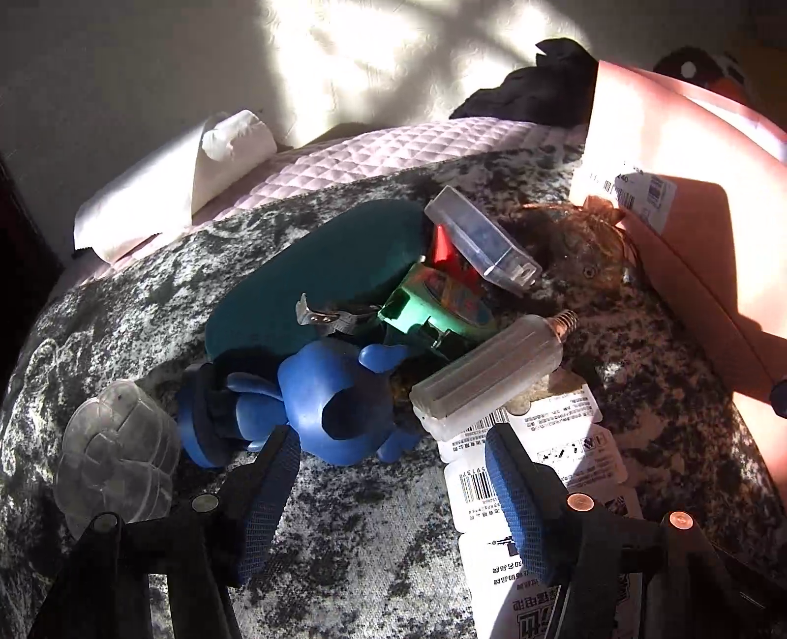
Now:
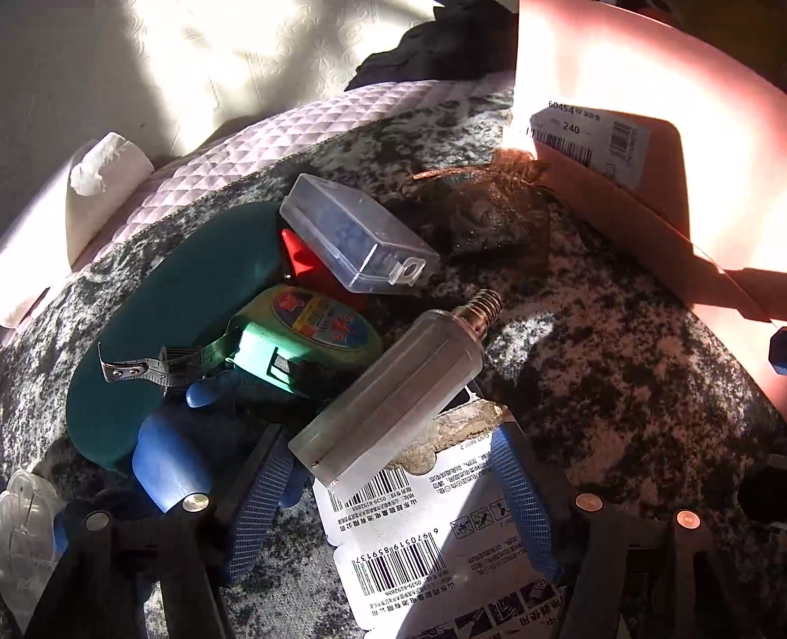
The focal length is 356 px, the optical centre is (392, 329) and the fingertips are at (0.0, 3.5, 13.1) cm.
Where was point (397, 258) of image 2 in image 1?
[519, 262]
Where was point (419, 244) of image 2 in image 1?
[529, 257]
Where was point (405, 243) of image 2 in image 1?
[524, 252]
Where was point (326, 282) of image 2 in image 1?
[457, 270]
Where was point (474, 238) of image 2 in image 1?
[567, 260]
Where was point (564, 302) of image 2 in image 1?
[627, 319]
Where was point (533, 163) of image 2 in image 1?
[615, 210]
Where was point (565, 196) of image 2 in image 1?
[635, 242]
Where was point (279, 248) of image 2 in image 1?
[423, 239]
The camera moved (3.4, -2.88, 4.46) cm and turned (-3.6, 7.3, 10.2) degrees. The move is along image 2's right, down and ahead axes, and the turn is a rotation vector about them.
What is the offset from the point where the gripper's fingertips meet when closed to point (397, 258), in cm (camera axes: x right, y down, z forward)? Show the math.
Match in image 1: (519, 262)
Lens distortion: too large to triangulate
Depth by eye ~ 14.1 cm
Right of the camera = (x - centre x) * depth / focal length = (397 - 392) * 14.1 / 356 = 0.2 cm
Down from the camera = (y - centre y) * depth / focal length = (258 - 329) * 14.1 / 356 = -2.8 cm
From the fingertips = (right, down, depth) - fingertips = (0.2, -2.8, 14.1) - (0.0, 3.5, 13.1) = (0.2, -6.3, 1.0) cm
If I closed now, would that point be between the fingertips? no
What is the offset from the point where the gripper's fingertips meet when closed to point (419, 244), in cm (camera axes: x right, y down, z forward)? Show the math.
Match in image 1: (529, 257)
Lens distortion: too large to triangulate
Depth by eye ~ 15.5 cm
Right of the camera = (x - centre x) * depth / focal length = (419 - 392) * 15.5 / 356 = 1.2 cm
Down from the camera = (y - centre y) * depth / focal length = (244 - 329) * 15.5 / 356 = -3.7 cm
From the fingertips = (right, down, depth) - fingertips = (1.2, -3.7, 15.5) - (0.0, 3.5, 13.1) = (1.2, -7.2, 2.4) cm
If I closed now, would that point be between the fingertips? no
